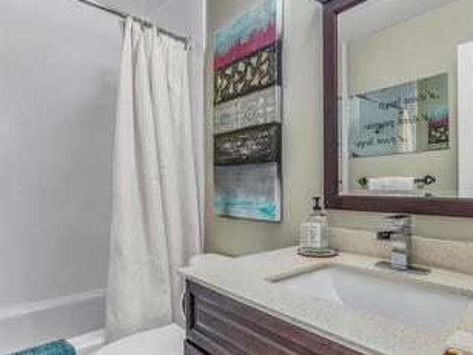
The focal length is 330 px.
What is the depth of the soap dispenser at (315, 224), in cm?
124.0
